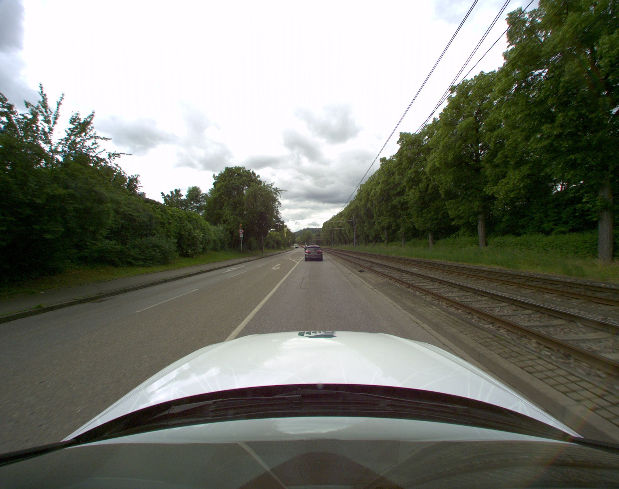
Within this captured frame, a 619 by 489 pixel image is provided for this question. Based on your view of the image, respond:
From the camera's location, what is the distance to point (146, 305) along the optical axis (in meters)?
6.34

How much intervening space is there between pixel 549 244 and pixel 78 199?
2282cm

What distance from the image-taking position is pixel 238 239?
3929cm

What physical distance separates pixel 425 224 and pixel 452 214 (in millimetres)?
3578

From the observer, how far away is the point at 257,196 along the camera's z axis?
33.5 meters

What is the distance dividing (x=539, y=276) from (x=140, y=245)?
2058 cm

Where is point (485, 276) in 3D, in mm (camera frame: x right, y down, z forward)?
(7040, 1344, 9485)

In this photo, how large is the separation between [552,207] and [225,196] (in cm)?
4200

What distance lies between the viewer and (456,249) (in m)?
18.4

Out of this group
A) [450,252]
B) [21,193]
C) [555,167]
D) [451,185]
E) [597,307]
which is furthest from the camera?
[451,185]

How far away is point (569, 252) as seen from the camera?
485 inches

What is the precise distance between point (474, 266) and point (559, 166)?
599 cm

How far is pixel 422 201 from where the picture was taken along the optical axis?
2657 centimetres

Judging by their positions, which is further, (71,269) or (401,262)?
(401,262)

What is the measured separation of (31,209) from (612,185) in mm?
22992

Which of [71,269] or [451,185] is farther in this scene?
[451,185]

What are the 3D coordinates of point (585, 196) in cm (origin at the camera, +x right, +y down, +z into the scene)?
(1257, -212, 1073)

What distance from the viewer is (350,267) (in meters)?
14.0

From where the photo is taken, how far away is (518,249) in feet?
41.7

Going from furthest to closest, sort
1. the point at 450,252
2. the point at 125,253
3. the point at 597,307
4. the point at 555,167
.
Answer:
the point at 450,252 → the point at 125,253 → the point at 555,167 → the point at 597,307

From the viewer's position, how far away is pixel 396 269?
13931 millimetres

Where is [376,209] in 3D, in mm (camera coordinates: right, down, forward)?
(11161, -5923, 41157)

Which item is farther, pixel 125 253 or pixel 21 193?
pixel 125 253
